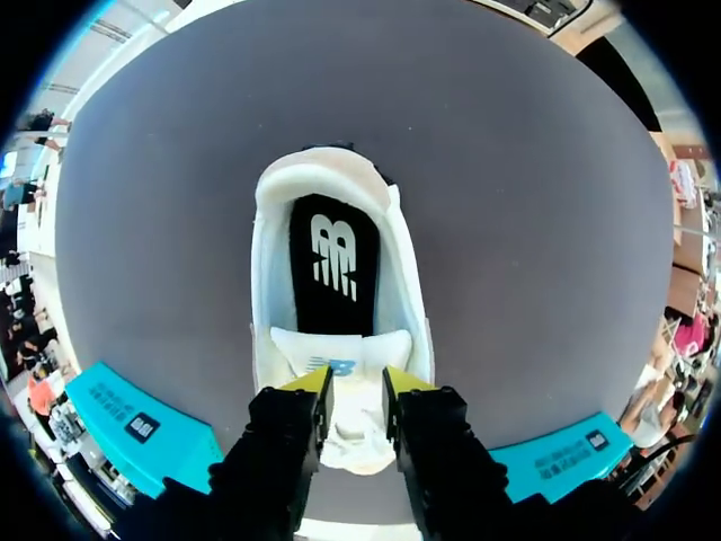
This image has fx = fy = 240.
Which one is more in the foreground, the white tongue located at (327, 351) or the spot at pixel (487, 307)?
white tongue located at (327, 351)

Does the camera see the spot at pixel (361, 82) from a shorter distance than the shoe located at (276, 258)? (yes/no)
no

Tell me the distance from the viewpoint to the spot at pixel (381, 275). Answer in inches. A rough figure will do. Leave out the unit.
6

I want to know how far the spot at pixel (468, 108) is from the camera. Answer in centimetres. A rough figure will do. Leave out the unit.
17

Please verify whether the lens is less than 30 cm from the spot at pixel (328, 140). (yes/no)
yes

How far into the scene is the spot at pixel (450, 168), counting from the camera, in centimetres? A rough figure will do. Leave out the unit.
18

